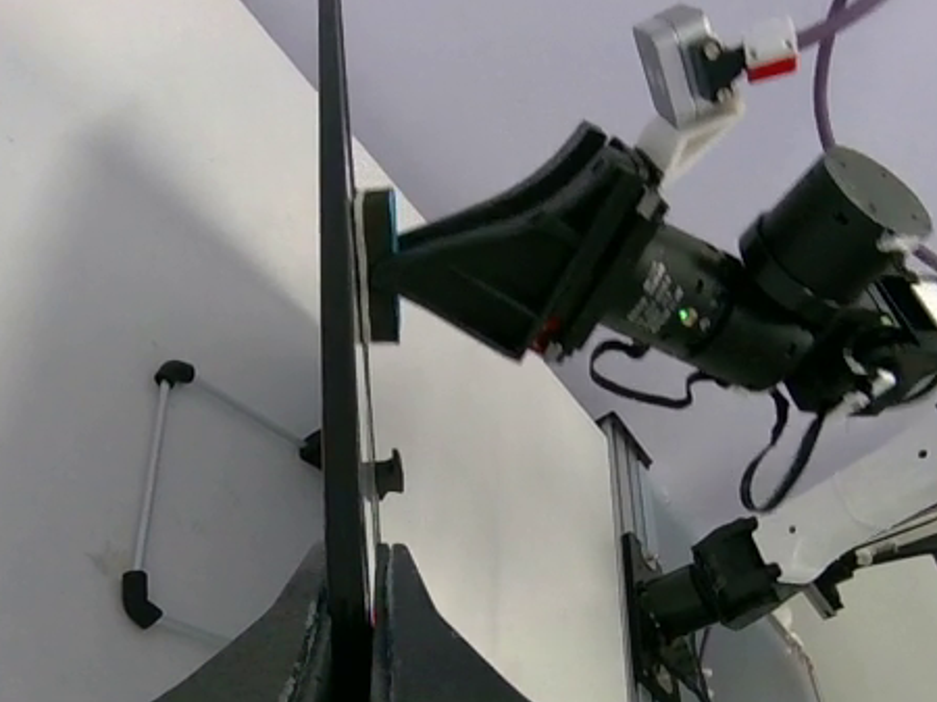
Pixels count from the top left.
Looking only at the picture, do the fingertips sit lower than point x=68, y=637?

No.

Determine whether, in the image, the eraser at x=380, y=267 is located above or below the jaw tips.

Above.

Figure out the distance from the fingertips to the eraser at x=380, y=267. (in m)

~0.267 m.

